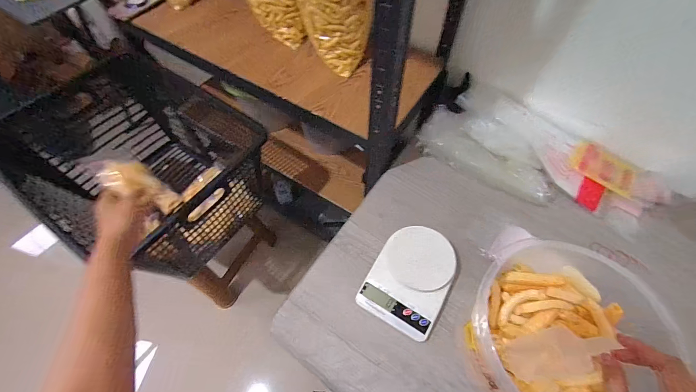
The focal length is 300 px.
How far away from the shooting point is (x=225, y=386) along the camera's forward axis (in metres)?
1.241

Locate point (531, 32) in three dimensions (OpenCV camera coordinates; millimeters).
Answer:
(359, -320, 597)

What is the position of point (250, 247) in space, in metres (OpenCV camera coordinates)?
(-0.411, 0.219, 1.287)

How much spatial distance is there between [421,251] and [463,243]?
107mm

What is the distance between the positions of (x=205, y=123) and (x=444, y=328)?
105.5 cm

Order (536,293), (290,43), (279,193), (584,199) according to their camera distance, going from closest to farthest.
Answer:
1. (536,293)
2. (584,199)
3. (290,43)
4. (279,193)

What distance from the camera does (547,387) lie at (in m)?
0.363

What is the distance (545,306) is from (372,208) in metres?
0.330

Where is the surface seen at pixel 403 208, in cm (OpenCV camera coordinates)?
(11.9, 2.6, 65.4)

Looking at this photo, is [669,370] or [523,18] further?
[523,18]

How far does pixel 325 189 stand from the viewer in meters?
1.026

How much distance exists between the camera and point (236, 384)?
126.1 cm

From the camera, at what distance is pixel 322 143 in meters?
1.024

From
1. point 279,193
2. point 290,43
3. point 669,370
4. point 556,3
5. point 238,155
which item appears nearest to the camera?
point 669,370

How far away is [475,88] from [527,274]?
441 millimetres

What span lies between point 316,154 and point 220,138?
40.9 cm

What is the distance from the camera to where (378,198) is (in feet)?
2.110

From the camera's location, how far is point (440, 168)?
0.670 meters

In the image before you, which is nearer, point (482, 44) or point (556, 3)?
point (556, 3)

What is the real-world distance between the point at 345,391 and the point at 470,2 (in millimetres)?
749

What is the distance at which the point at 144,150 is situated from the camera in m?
1.052

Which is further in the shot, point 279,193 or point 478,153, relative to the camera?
point 279,193

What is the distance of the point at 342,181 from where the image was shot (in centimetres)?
101.5
